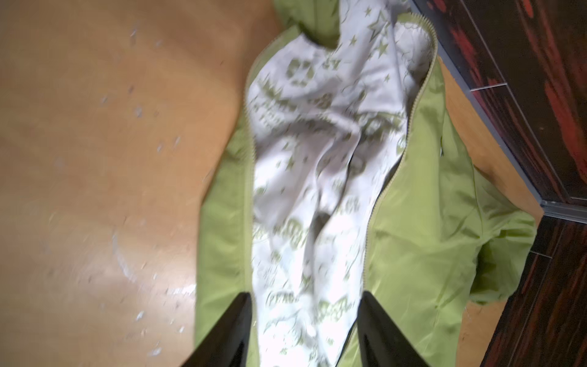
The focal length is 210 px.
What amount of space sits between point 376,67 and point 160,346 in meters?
0.367

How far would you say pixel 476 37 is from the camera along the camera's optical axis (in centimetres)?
31.7

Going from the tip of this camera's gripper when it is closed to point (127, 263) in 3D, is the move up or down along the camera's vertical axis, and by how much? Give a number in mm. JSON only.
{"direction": "down", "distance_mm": 19}

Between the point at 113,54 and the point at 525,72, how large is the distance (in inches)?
21.25

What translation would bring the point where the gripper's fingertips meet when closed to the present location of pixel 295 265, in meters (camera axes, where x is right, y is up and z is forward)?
(-0.007, -0.024, 0.116)

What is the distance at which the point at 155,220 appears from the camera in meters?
0.209

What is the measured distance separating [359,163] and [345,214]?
5.1 cm

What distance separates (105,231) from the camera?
0.194 m

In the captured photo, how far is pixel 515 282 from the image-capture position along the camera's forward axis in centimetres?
38.4

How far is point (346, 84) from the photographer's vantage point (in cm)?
22.1

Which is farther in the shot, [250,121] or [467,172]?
[467,172]

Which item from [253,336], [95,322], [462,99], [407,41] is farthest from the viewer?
[462,99]

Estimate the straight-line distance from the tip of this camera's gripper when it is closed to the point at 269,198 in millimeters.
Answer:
129

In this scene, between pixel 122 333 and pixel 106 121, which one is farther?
pixel 122 333

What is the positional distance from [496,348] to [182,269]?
85.1 centimetres

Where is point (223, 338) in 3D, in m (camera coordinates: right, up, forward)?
(-0.024, -0.042, 0.061)

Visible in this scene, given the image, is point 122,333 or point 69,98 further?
point 122,333

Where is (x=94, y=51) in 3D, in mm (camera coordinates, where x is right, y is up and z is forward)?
(-177, 107, 174)

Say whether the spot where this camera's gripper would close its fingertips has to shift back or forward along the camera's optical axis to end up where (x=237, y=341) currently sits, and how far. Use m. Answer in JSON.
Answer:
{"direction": "back", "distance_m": 0.027}

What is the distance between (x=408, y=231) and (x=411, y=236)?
13mm

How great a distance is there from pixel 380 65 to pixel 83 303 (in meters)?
0.363

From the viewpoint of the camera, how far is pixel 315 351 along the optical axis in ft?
0.847

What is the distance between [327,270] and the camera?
0.686ft

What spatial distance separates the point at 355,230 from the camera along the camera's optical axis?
0.207 metres

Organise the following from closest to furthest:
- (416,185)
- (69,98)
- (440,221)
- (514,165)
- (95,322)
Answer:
(69,98) < (95,322) < (416,185) < (440,221) < (514,165)

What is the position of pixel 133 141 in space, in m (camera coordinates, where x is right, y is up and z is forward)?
(-0.159, 0.040, 0.193)

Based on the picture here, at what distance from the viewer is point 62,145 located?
0.571 ft
